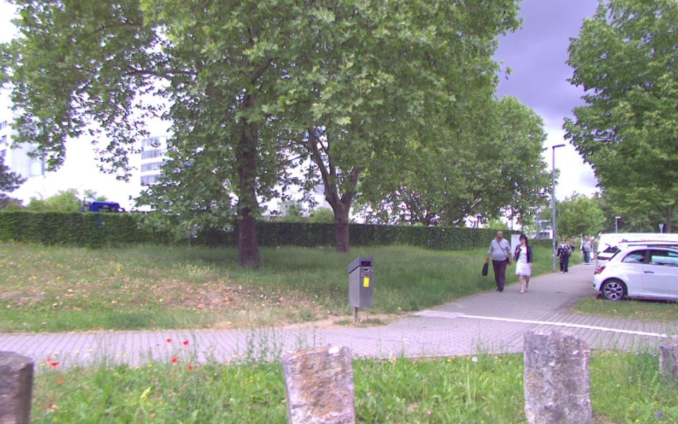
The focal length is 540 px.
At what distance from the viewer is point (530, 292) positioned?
50.1 feet

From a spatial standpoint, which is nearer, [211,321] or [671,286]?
[211,321]

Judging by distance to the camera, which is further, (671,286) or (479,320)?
(671,286)

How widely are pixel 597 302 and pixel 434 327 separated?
6461 millimetres

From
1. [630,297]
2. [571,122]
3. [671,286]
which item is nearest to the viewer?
[571,122]

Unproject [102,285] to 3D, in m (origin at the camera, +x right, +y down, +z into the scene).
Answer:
(-4.59, 1.38, 10.27)

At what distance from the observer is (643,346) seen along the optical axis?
24.5 ft

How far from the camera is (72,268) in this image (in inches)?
491

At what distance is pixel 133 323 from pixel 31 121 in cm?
1253

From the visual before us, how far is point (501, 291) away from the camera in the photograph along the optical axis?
15.5 metres

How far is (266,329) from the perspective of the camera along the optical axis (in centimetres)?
856

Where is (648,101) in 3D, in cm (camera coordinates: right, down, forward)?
(638, -218, 1167)

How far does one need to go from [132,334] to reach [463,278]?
40.7ft

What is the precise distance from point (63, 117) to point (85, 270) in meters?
8.86

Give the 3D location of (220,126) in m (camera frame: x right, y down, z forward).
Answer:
(-3.06, -2.11, 14.04)

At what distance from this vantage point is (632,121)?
11155 millimetres

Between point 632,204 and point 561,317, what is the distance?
17794 millimetres

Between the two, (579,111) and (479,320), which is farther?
(579,111)

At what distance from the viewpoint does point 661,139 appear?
1106cm

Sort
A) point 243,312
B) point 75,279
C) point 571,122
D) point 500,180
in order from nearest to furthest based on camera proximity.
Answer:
point 243,312 < point 75,279 < point 571,122 < point 500,180

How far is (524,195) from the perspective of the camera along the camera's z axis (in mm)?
40241

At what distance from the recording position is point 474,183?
123 ft

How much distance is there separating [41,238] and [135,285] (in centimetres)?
1358
